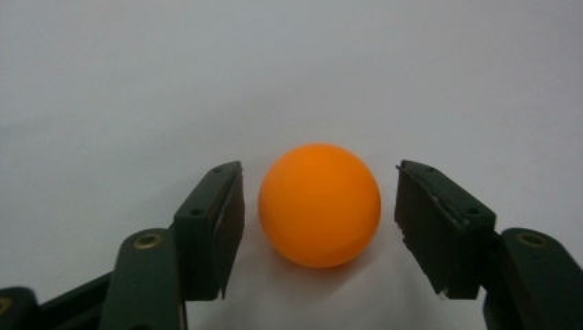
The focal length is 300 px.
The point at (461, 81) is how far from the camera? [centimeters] The camera is 16.7 cm from the point at (461, 81).
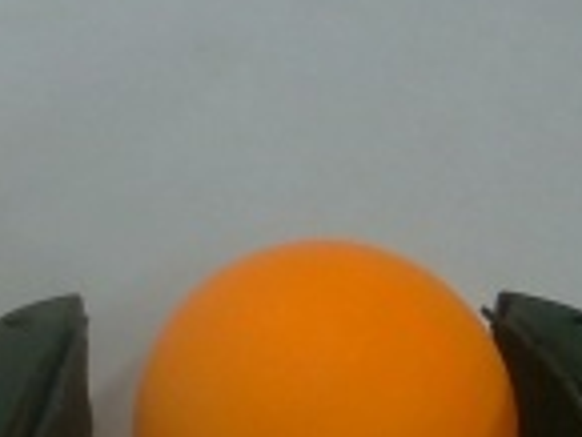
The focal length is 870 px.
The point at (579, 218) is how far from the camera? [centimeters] The camera is 14.7 cm from the point at (579, 218).
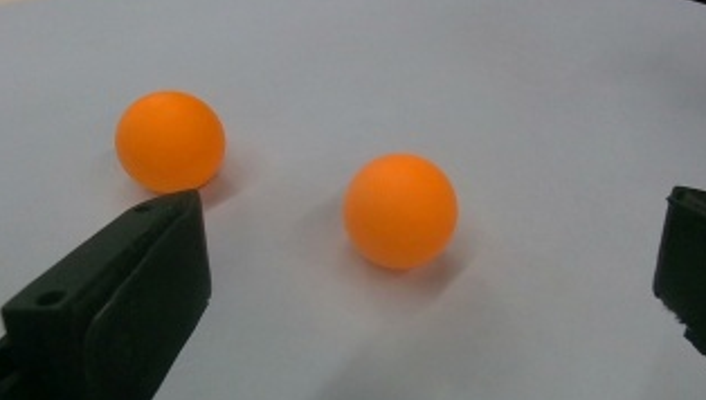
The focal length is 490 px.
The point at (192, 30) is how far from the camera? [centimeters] The camera is 31.0 cm from the point at (192, 30).
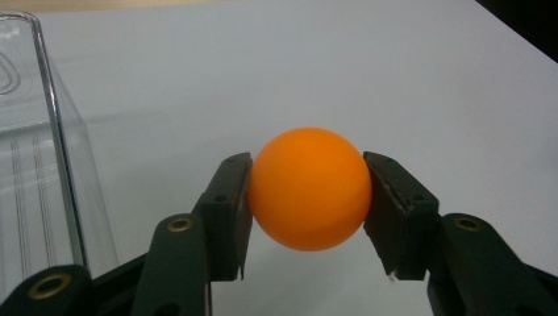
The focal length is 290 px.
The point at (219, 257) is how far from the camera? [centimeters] The camera is 7.4 cm from the point at (219, 257).
